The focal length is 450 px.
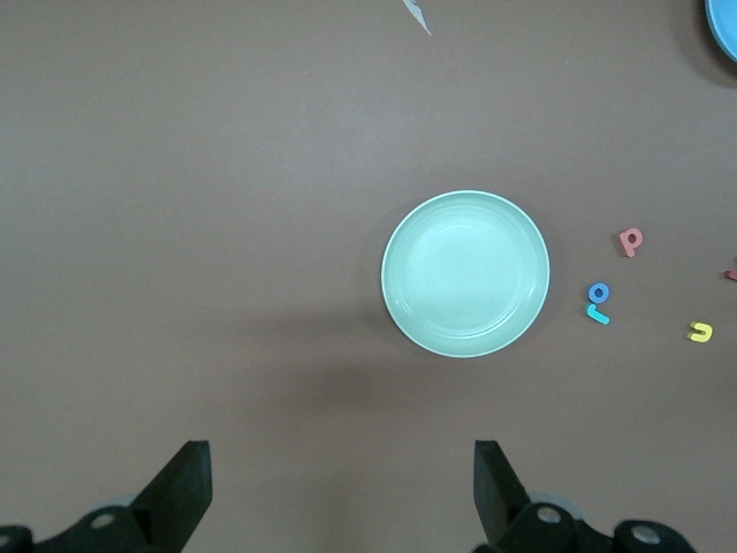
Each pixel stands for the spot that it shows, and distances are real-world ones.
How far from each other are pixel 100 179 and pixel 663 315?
2.324ft

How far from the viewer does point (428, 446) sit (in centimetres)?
58.0

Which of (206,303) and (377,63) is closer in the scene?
(377,63)

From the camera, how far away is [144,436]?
22.60 inches

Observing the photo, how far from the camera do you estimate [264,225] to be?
535 mm

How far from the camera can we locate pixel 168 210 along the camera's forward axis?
53.1cm

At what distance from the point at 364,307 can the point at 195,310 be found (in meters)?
0.209

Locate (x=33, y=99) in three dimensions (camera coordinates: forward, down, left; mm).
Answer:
(510, -210, 390)

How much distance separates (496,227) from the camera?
53.3cm

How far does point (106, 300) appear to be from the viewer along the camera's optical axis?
547 millimetres

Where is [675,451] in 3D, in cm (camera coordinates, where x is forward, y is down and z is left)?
(58.5, 22.4, -40.1)

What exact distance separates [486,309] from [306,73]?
34.9 cm

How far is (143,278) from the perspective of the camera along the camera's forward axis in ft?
1.782

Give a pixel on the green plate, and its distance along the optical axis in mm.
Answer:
[464,273], 542 mm

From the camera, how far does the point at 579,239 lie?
542mm

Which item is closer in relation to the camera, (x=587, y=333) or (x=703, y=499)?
(x=587, y=333)

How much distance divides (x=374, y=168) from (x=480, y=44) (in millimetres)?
184
